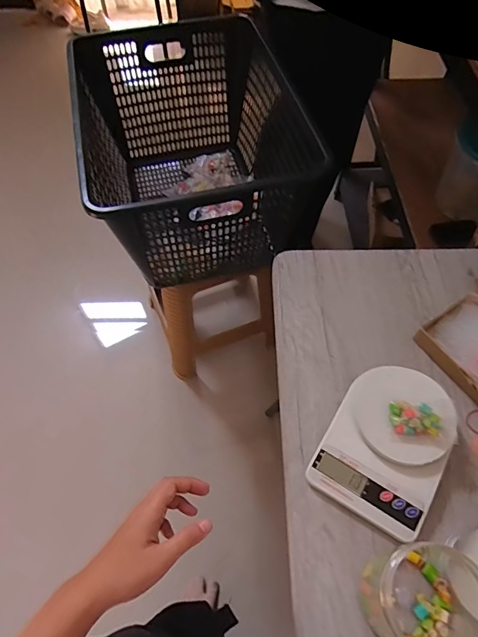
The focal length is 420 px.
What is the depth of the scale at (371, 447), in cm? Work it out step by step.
Endpoints: (429, 376), (356, 515)
True size ≈ 18.1 cm
Apparent size = √((429 - 356)² + (515 - 376)²) = 157 px
Distance = focal length · true size / apparent size = 420 · 18.1 / 157 = 48.4 cm
